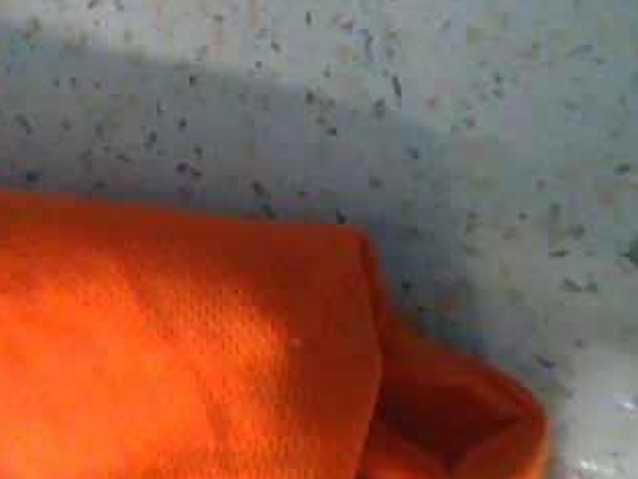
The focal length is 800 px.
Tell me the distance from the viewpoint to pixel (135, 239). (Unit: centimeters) Looks like 11.7 centimeters.
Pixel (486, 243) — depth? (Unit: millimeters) Looks like 117 millimeters.
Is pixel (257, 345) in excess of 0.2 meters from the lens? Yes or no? No
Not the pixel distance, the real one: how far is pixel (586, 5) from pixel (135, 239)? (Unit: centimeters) ~6.8 centimeters
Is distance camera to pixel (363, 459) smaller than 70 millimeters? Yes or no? No
